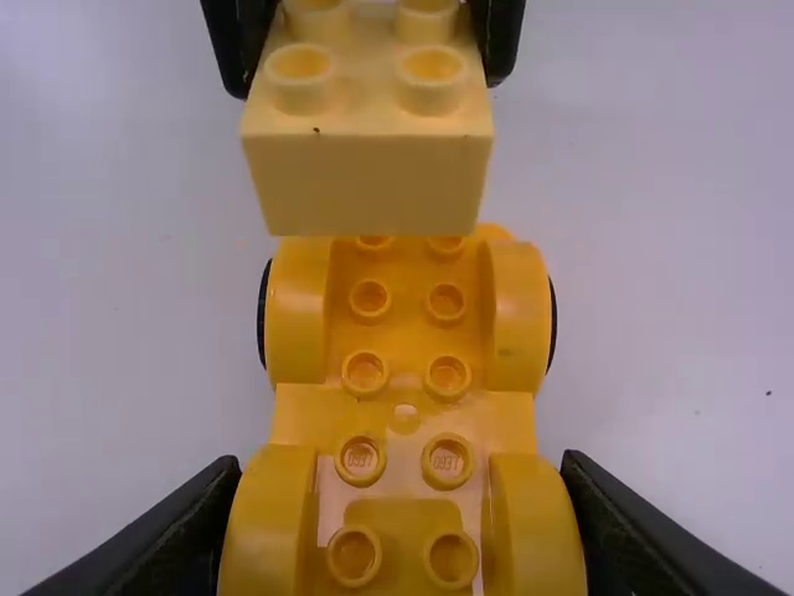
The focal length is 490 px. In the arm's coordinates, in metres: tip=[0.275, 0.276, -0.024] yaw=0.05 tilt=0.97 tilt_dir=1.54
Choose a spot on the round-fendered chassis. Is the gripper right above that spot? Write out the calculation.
Round-fendered chassis: at (295, 420)
Spot straight below the gripper: (402, 482)
Offset right in the picture ≈ -0.021 m
Offset up in the picture ≈ 0.009 m
Picture right, in the arm's axes = (cos(yaw), sin(yaw)) = (cos(0.05), sin(0.05)) = (0.999, 0.050)
Picture up, in the arm's axes = (-sin(yaw), cos(yaw)) = (-0.050, 0.999)
Move = offset right · picture right + offset up · picture up = -0.021 · (0.999, 0.050) + 0.009 · (-0.050, 0.999) = (-0.021, 0.008) m
New position = tip + move = (0.275, 0.276) + (-0.021, 0.008) = (0.254, 0.284) m
Distance to move = √((-0.021)² + 0.008²) = 0.022 m
Lined up (within 0.02 m)? 0.022 ≥ 0.02, so no
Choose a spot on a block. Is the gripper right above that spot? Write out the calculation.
Block: at (365, 180)
Spot straight below the gripper: (402, 482)
Offset right in the picture ≈ -0.010 m
Offset up in the picture ≈ 0.032 m
Picture right, in the arm's axes = (cos(yaw), sin(yaw)) = (cos(0.05), sin(0.05)) = (0.999, 0.050)
Picture up, in the arm's axes = (-sin(yaw), cos(yaw)) = (-0.050, 0.999)
Move = offset right · picture right + offset up · picture up = -0.010 · (0.999, 0.050) + 0.032 · (-0.050, 0.999) = (-0.012, 0.031) m
New position = tip + move = (0.275, 0.276) + (-0.012, 0.031) = (0.263, 0.307) m
Distance to move = √((-0.012)² + 0.031²) = 0.033 m
Lined up (within 0.02 m)? 0.033 ≥ 0.02, so no
